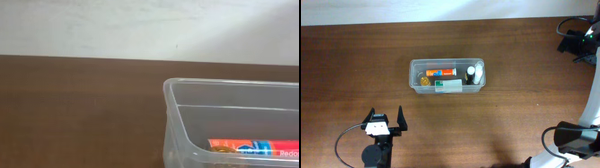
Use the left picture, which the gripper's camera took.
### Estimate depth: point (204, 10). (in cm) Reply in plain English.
The camera sees point (204, 10) at a depth of 60.3 centimetres.

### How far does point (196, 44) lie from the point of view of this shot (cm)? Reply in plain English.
The depth of point (196, 44) is 63.4 centimetres.

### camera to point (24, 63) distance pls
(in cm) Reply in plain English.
Looking through the camera, point (24, 63) is about 56.7 centimetres away.

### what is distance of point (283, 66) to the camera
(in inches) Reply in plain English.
The distance between the lens and point (283, 66) is 26.4 inches.

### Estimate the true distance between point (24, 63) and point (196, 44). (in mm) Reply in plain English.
The direct distance between point (24, 63) and point (196, 44) works out to 357 millimetres.

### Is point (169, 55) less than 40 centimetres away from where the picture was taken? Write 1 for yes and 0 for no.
0

